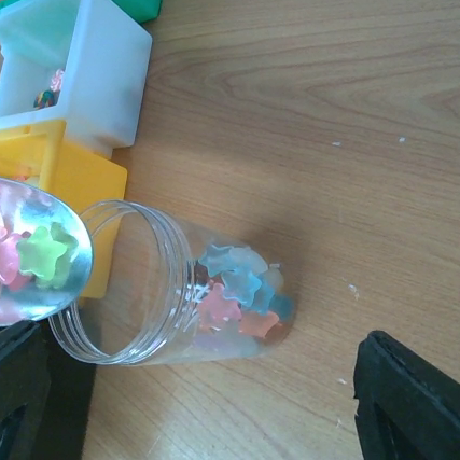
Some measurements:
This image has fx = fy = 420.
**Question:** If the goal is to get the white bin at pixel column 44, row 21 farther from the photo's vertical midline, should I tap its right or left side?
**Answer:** right

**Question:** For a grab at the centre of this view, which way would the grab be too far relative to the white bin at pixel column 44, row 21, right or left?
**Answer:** right

